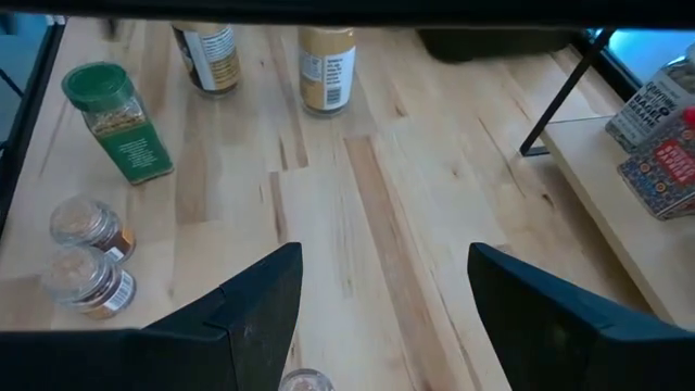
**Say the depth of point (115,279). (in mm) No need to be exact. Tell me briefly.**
I'd say 260 millimeters.

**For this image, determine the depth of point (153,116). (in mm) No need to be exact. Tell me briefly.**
Approximately 390 millimeters.

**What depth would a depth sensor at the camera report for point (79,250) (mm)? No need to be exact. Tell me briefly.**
Roughly 241 millimeters from the viewpoint.

